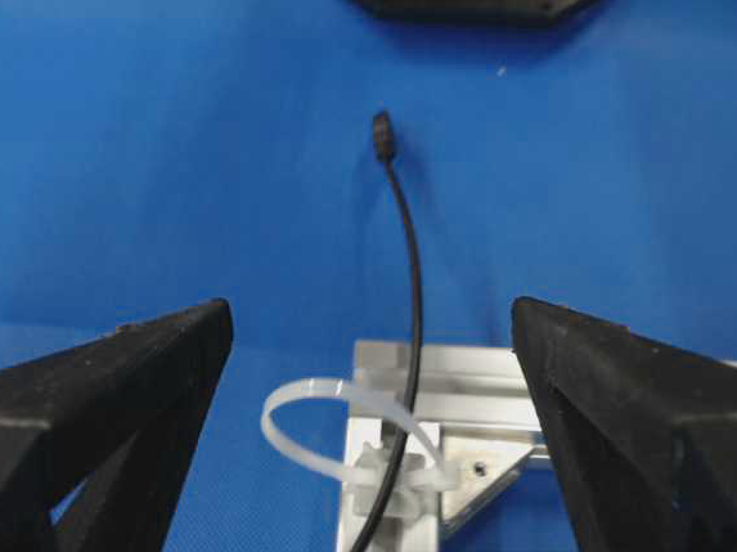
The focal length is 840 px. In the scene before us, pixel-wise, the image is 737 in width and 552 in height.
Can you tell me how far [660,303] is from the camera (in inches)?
11.67

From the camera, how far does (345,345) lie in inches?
11.33

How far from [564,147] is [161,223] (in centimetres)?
16.1

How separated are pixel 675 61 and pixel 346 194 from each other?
161mm

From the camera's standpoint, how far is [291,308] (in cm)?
29.6

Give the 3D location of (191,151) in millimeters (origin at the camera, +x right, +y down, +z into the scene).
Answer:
(-71, -50, 336)

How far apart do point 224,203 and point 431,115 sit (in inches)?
3.69

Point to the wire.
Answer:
(417, 305)

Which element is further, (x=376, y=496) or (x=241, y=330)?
(x=241, y=330)

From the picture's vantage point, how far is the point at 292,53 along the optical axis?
367 millimetres

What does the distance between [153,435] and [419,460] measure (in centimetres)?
10.7

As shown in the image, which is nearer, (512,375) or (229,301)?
(512,375)

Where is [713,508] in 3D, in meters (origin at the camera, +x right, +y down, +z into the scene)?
(0.032, 0.021, 0.077)

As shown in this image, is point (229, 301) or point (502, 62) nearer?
point (229, 301)

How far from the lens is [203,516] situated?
256mm

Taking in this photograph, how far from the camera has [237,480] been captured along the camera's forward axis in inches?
10.31

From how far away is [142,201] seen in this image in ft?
1.057

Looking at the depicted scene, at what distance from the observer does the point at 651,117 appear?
34.5 centimetres
